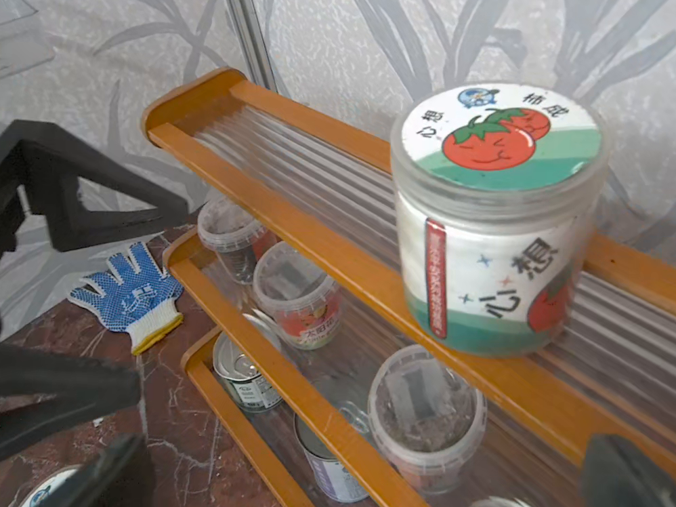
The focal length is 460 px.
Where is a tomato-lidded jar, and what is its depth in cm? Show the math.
Position in the image: (499, 152)
Edges: (395, 207), (592, 229)
Size in pixels = sqrt((592 - 395)^2 + (229 - 207)^2) = 198 px
Physical size: about 7.6 cm
Depth = focal length * physical size / size in pixels = 460 * 7.6 / 198 = 17.7 cm
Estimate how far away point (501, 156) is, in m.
0.169
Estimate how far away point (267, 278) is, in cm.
36.8
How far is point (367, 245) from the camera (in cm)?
27.1
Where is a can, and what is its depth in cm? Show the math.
Position in the image: (255, 396)
Edges: (214, 348), (267, 409)
Size in pixels = sqrt((267 - 214)^2 + (409 - 348)^2) = 81 px
Physical size: about 8.3 cm
Depth = focal length * physical size / size in pixels = 460 * 8.3 / 81 = 47.1 cm
